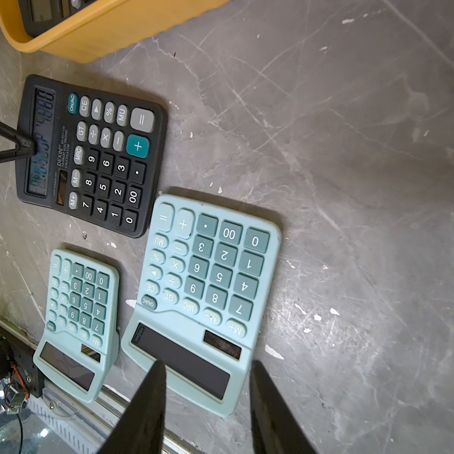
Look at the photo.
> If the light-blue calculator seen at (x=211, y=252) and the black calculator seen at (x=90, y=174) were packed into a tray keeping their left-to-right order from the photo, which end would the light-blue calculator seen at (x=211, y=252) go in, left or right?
right
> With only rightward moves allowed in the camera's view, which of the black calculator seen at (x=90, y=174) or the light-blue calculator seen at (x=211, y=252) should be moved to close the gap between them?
the black calculator
